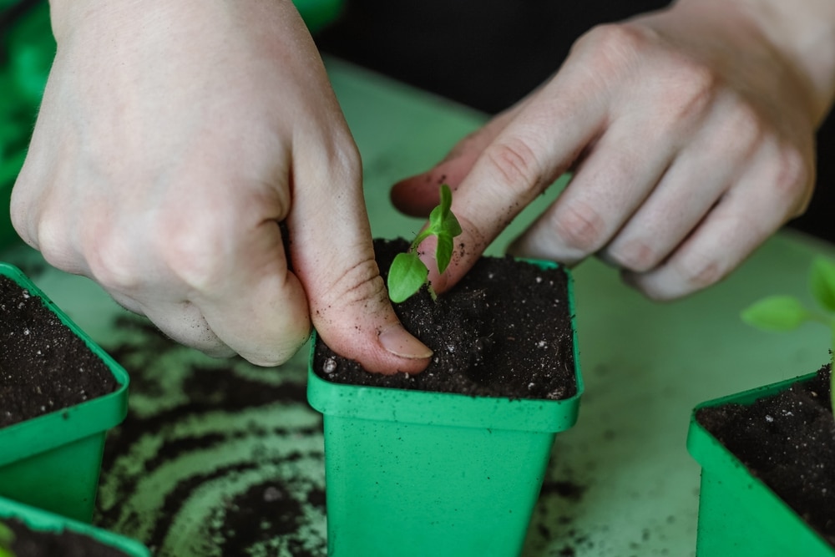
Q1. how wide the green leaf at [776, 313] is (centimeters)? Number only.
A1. 0.9

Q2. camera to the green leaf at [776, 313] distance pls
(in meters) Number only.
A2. 0.339

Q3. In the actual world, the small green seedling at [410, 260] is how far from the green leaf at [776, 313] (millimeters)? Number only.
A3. 110

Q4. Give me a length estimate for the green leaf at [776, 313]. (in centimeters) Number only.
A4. 1.8

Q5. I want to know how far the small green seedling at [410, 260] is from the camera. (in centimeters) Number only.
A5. 38.6

